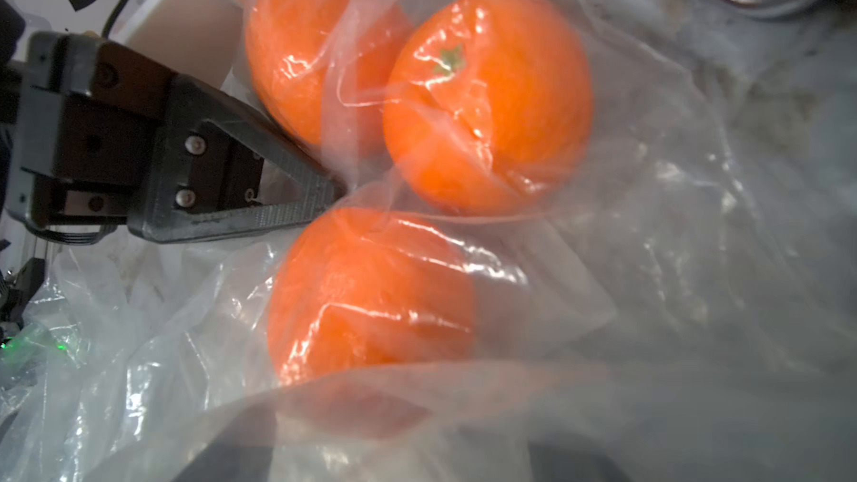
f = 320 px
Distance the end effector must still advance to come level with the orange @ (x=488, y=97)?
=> 0.030m along the approach axis.
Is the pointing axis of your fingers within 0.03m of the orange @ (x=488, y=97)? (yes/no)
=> No.
